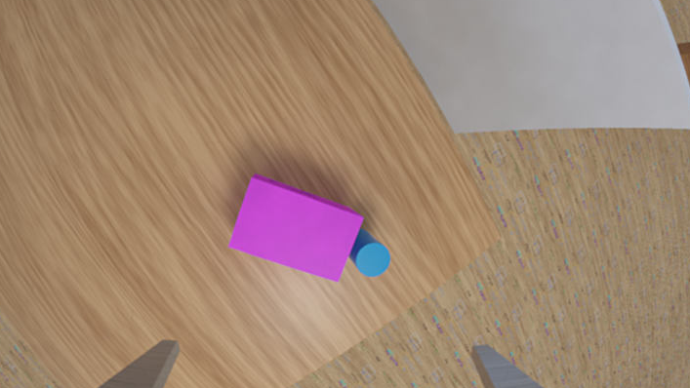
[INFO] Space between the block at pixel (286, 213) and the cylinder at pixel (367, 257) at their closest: 0.2 inches
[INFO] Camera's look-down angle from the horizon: 77 deg
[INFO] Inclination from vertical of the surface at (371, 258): 90 deg
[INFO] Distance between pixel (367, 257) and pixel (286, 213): 3.2 inches
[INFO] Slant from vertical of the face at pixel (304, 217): 90 deg
